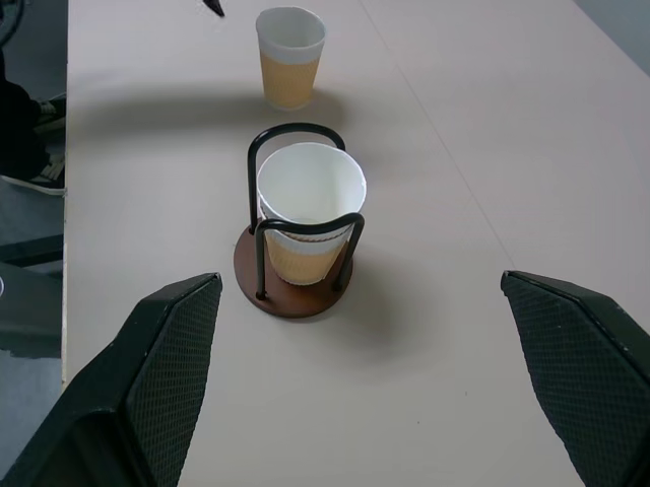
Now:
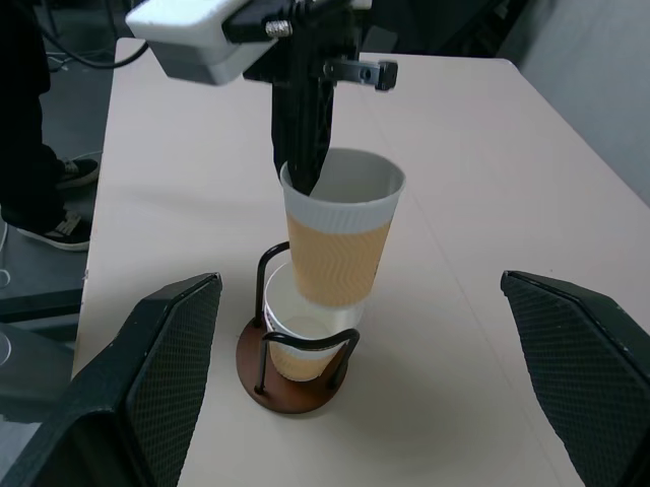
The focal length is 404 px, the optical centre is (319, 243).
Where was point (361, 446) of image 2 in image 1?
[369, 345]
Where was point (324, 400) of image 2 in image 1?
[329, 303]
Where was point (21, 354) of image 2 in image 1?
[15, 291]
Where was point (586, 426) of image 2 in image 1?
on the gripper
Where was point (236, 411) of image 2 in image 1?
[238, 318]
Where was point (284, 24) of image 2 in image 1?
out of view
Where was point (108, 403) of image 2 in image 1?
on the gripper
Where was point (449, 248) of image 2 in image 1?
[453, 147]
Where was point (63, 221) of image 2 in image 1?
[48, 165]
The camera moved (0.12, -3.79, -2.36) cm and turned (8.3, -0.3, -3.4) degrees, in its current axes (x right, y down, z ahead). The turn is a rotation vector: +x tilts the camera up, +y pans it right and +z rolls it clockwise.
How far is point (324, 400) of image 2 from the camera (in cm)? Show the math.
Same point in image 1: (329, 303)
Lens distortion: small
Without the rotation = (329, 303) rotated by (-8.3, 0.3, 3.4) degrees = (326, 365)
Disparity in y = 365 − 400 = -35 px
Pixels from centre = 365 − 243 = 122 px
Depth = (focal length × move down − pixels from centre × move ahead) ÷ disparity = (404 × (-3.79) − 122 × (-2.36)) ÷ (-35) = (-1531.16 − (-287.92)) ÷ (-35) = -1243.24 ÷ (-35) = 35.5 cm
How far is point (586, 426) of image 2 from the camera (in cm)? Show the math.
Same point in image 1: it moves with the camera, so can't triangulate
Estimated depth ≈ 7.2 cm
